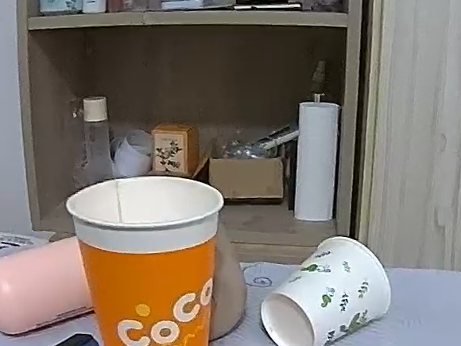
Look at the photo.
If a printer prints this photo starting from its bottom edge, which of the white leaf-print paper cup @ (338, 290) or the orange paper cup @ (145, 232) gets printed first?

The white leaf-print paper cup

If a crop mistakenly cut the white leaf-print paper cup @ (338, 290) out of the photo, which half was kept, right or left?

Left

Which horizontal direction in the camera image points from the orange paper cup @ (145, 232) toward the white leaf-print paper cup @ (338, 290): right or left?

Right

